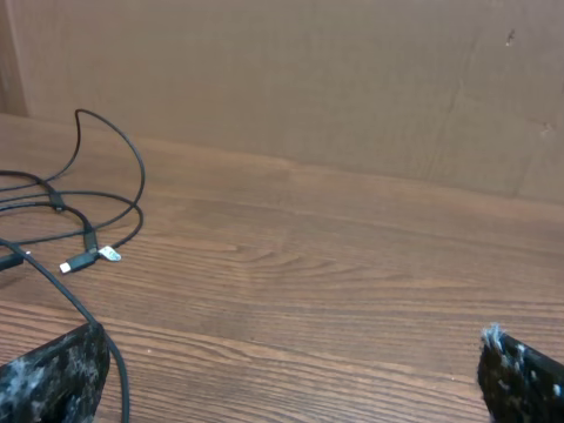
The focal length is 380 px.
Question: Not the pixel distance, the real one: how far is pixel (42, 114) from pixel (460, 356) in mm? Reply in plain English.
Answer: approx 702 millimeters

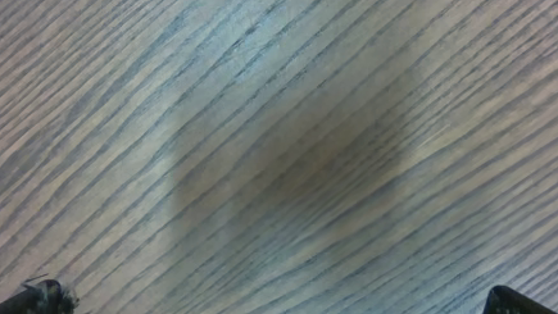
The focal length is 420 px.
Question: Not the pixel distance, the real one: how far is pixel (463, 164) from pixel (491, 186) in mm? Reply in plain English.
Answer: approx 18 millimeters

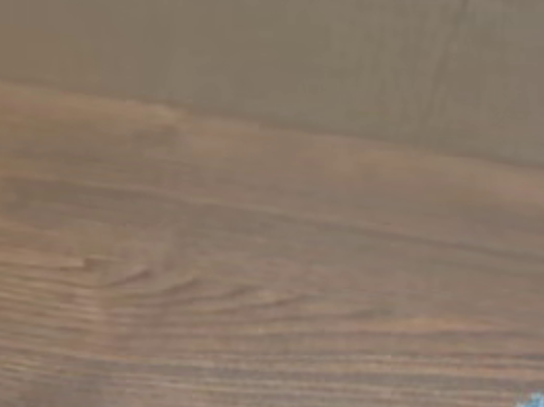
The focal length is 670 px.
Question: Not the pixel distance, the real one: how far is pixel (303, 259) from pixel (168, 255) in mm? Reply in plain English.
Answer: approx 88 millimeters

